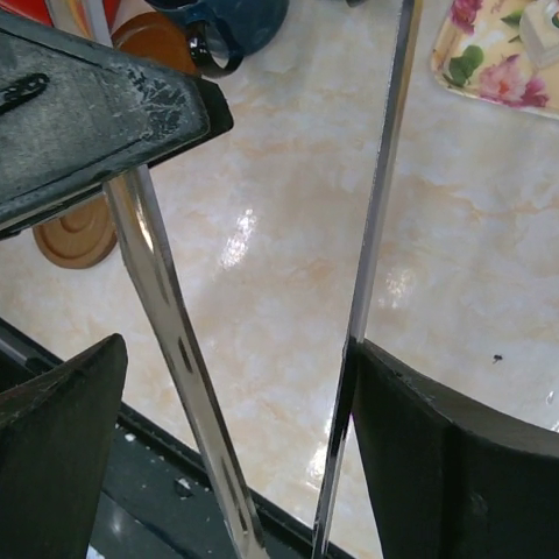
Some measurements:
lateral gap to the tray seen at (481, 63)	Right by 0.155 m.
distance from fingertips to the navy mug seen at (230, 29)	0.260 m.
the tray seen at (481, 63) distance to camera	0.290 m.
